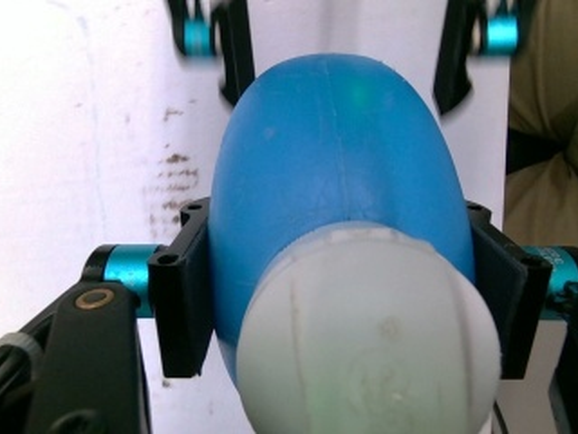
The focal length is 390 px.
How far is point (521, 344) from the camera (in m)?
0.076
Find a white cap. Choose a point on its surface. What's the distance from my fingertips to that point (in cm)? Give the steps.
Where the fingertips would meet: pixel (332, 239), depth ≈ 11.2 cm
White cap: pixel (369, 357), depth ≈ 5.2 cm
Ahead = object depth − fingertip depth = 5.2 − 11.2 = -6.0 cm
Right of the fingertips ≈ -0.1 cm
Down from the fingertips ≈ 1.2 cm
Distance = √(ahead² + right² + down²) = √((-6.0)² + (-0.1)² + 1.2²) = 6.1 cm
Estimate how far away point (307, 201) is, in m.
0.074
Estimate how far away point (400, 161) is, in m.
0.079
